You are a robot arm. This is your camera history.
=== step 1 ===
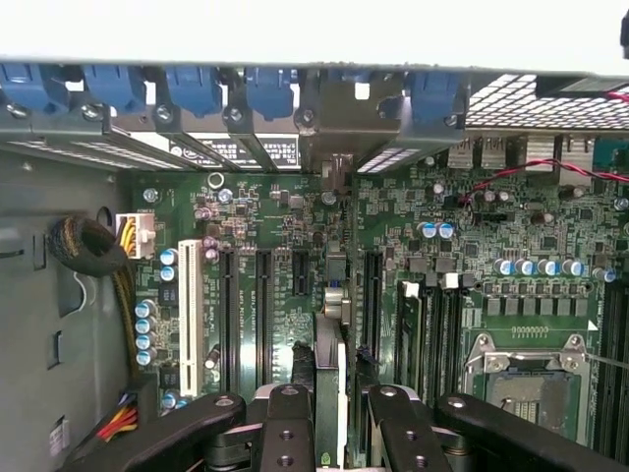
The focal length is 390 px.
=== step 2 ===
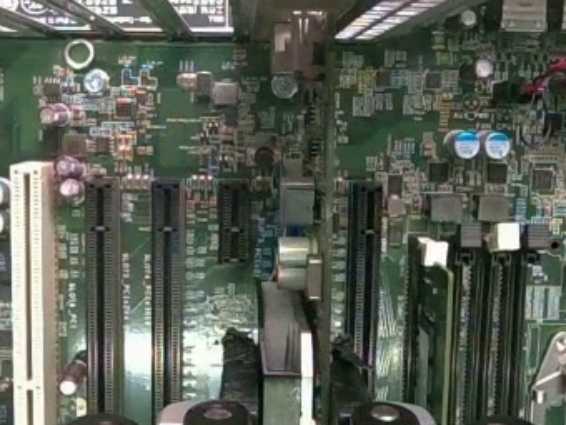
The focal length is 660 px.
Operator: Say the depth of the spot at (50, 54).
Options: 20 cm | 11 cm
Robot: 20 cm
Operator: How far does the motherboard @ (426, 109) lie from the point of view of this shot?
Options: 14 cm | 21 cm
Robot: 21 cm
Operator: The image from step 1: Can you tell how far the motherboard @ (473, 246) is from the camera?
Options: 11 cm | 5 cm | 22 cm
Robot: 22 cm
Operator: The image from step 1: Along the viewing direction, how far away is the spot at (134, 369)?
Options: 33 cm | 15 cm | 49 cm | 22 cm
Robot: 22 cm
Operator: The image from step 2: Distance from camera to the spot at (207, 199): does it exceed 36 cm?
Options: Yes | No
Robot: No
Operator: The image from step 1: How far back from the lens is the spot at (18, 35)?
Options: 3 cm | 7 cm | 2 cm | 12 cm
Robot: 7 cm
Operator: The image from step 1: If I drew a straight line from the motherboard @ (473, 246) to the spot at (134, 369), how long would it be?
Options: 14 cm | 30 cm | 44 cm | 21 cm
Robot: 21 cm
